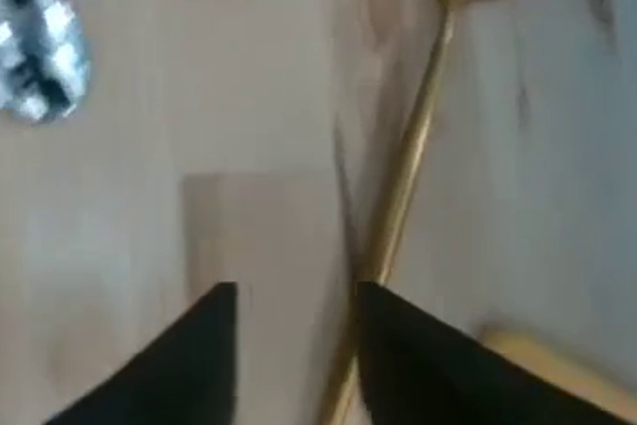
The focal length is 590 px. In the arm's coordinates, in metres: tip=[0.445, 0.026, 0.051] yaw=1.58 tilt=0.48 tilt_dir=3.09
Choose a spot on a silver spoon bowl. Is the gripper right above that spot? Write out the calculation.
Silver spoon bowl: pixel (26, 38)
Where the gripper would land: (287, 300)
Error right in the image ≈ -0.068 m
Error up in the image ≈ 0.068 m
Image right, in the arm's axes = (cos(yaw), sin(yaw)) = (cos(1.58), sin(1.58)) = (-0.009, 1.000)
Image up, in the arm's axes = (-sin(yaw), cos(yaw)) = (-1.000, -0.009)
Move = error right × image right + error up × image up = -0.068 × (-0.009, 1.000) + 0.068 × (-1.000, -0.009) = (-0.067, -0.069) m
Goal = tip + move = (0.445, 0.026) + (-0.067, -0.069) = (0.378, -0.043) m
Length of the move = √((-0.067)² + (-0.069)²) = 0.096 m
Lined up (within 0.02 m)? 0.096 ≥ 0.02, so no
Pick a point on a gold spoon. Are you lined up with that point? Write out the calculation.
Gold spoon: pixel (417, 130)
Where the gripper would land: (287, 300)
Error right in the image ≈ 0.036 m
Error up in the image ≈ 0.048 m
Image right, in the arm's axes = (cos(yaw), sin(yaw)) = (cos(1.58), sin(1.58)) = (-0.009, 1.000)
Image up, in the arm's axes = (-sin(yaw), cos(yaw)) = (-1.000, -0.009)
Move = error right × image right + error up × image up = 0.036 × (-0.009, 1.000) + 0.048 × (-1.000, -0.009) = (-0.048, 0.036) m
Goal = tip + move = (0.445, 0.026) + (-0.048, 0.036) = (0.397, 0.062) m
Length of the move = √((-0.048)² + 0.036²) = 0.060 m
Lined up (within 0.02 m)? 0.060 ≥ 0.02, so no
